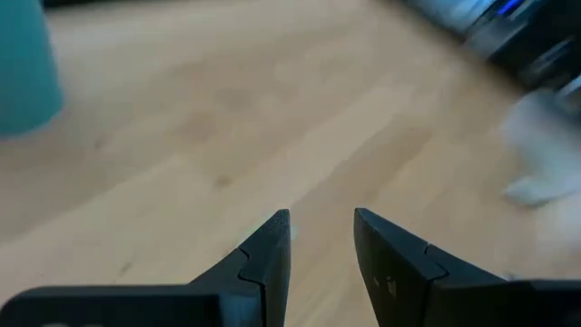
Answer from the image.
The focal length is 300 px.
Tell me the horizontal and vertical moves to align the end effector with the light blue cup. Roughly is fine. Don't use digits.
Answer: Nineteen centimetres left, three centimetres up
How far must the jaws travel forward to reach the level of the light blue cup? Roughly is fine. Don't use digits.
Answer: Eleven centimetres
